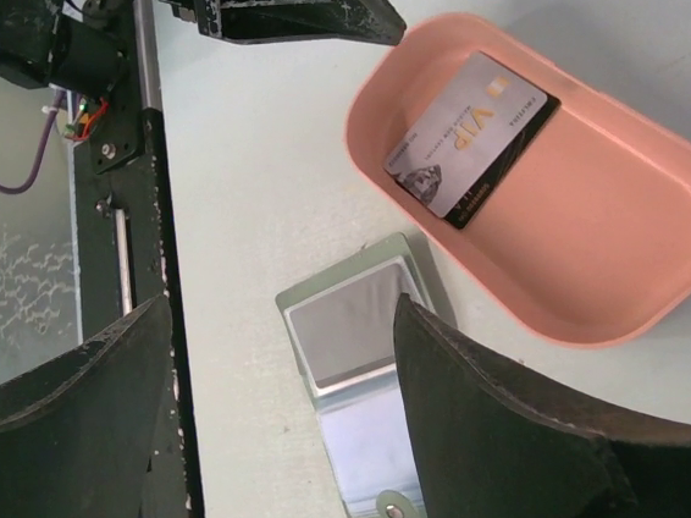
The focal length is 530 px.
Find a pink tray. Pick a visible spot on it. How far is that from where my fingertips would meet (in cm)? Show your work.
Where the fingertips would meet: at (280, 310), depth ≈ 14.9 cm
Pink tray: at (600, 235), depth ≈ 25.9 cm
Ahead = object depth - fingertip depth = 25.9 - 14.9 = 11.0 cm
Right of the fingertips ≈ 15.7 cm
Down from the fingertips ≈ -2.5 cm
Total distance = √(ahead² + right² + down²) = √(11.0² + 15.7² + (-2.5)²) = 19.3 cm
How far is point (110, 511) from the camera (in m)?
0.097
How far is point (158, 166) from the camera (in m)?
0.472
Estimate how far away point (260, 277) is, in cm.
38.8
